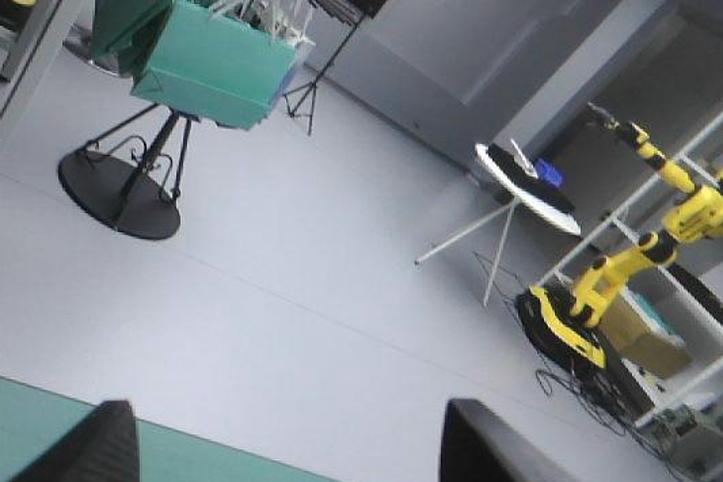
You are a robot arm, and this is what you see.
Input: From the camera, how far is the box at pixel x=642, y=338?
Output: About 4.19 m.
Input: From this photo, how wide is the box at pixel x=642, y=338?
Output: About 0.32 m.
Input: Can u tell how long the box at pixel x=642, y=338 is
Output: About 0.58 m.
